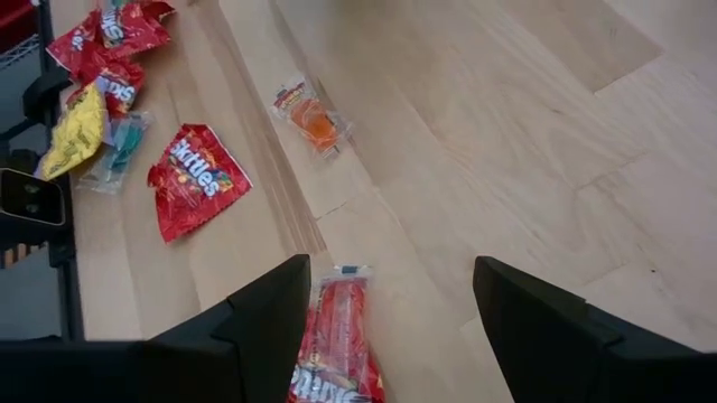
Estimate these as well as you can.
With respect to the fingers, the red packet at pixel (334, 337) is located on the left.
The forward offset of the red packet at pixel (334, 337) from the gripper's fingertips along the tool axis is 0.060 m.
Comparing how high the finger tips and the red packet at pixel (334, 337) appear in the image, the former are higher.
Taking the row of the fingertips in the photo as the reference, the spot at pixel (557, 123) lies above it.
